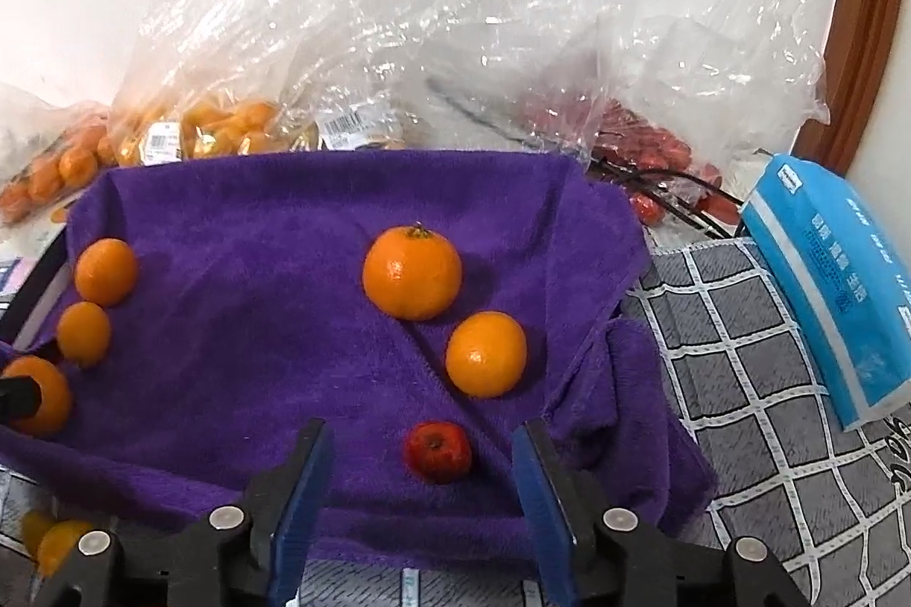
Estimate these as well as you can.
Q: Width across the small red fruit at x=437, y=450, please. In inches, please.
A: My estimate is 1.0 in.
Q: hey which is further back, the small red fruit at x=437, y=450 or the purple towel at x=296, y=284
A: The farther one is the purple towel.
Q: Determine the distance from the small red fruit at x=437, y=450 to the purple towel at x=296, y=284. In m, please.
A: They're about 0.120 m apart.
